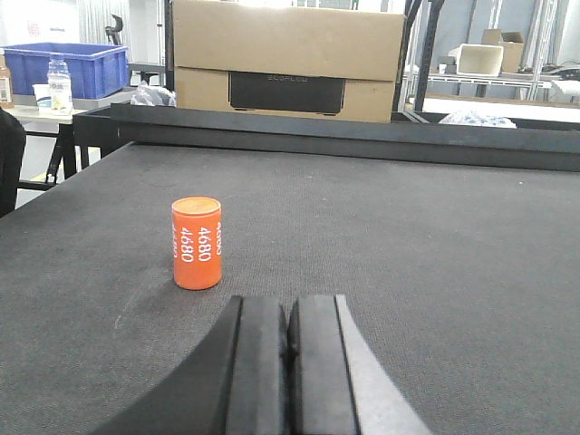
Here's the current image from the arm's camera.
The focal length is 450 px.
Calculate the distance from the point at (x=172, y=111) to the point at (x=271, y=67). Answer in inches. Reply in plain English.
Approximately 8.6 in.

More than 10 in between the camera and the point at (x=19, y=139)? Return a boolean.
True

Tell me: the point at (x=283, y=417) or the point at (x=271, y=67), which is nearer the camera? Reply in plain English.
I'd say the point at (x=283, y=417).

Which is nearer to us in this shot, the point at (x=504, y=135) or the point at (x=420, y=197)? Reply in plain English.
The point at (x=420, y=197), I think.

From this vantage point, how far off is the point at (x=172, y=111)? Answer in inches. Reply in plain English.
Roughly 36.0 in from the viewpoint.

